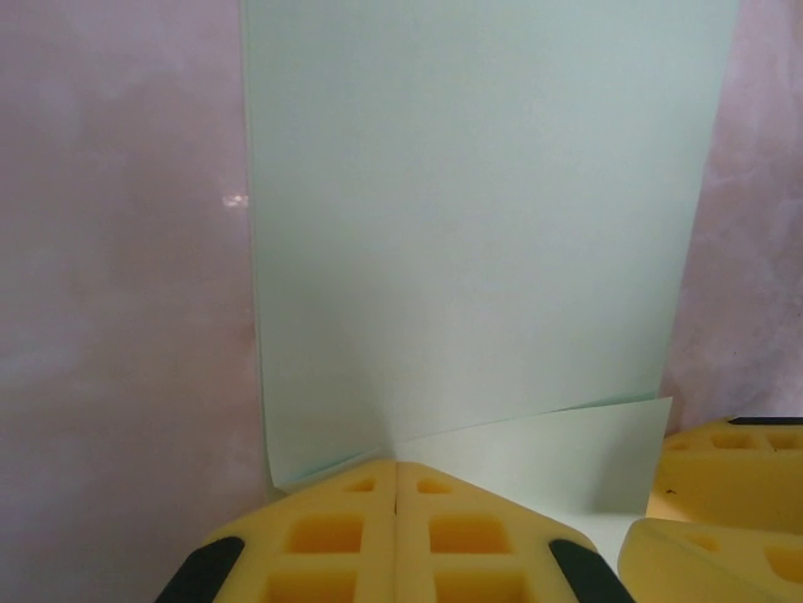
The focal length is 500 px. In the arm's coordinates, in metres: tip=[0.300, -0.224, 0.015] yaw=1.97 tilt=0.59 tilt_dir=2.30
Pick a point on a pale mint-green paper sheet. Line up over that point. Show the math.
Pale mint-green paper sheet: at (478, 170)
Going straight down, the gripper lands at: (391, 480)
Gap right in the image ≈ 0.017 m
Gap up in the image ≈ 0.058 m
Image right, in the arm's axes = (cos(yaw), sin(yaw)) = (cos(1.97), sin(1.97)) = (-0.389, 0.921)
Image up, in the arm's axes = (-sin(yaw), cos(yaw)) = (-0.921, -0.389)
Move = gap right × image right + gap up × image up = 0.017 × (-0.389, 0.921) + 0.058 × (-0.921, -0.389) = (-0.060, -0.007) m
Target = tip + move = (0.300, -0.224) + (-0.060, -0.007) = (0.240, -0.231) m
Distance to move = √((-0.060)² + (-0.007)²) = 0.060 m
Lined up before the move (within 0.02 m)? 0.060 ≥ 0.02, so no
